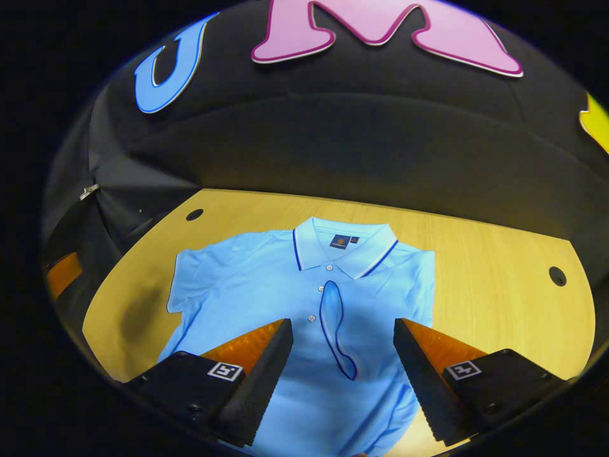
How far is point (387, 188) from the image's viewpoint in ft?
1.14

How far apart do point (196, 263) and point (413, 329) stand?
36.8cm

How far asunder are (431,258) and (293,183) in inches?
12.91

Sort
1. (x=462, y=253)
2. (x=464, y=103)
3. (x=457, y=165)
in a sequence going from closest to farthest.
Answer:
(x=464, y=103), (x=457, y=165), (x=462, y=253)

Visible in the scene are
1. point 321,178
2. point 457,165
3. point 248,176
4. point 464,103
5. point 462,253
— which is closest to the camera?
point 464,103

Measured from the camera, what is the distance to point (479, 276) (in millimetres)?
216

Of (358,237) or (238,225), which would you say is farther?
(238,225)

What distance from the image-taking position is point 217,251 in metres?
0.36

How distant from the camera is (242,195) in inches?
21.22

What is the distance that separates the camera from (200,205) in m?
0.55

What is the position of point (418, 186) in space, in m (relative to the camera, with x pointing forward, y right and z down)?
(0.312, 0.198, -0.086)

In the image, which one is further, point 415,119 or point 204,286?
point 204,286

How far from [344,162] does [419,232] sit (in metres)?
0.20

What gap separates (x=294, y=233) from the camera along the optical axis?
1.193ft

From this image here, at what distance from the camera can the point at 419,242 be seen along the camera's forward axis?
11.99 inches

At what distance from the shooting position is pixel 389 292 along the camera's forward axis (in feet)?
0.78

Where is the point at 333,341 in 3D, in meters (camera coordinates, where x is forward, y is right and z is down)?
(0.196, 0.028, 0.144)

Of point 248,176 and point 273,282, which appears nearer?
point 273,282

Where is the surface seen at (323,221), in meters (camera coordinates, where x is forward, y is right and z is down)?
(0.379, 0.036, -0.014)

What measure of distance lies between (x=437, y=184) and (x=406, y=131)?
0.408 ft

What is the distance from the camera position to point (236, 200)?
523 mm

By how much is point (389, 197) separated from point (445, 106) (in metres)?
0.23

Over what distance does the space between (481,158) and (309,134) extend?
27.6 centimetres
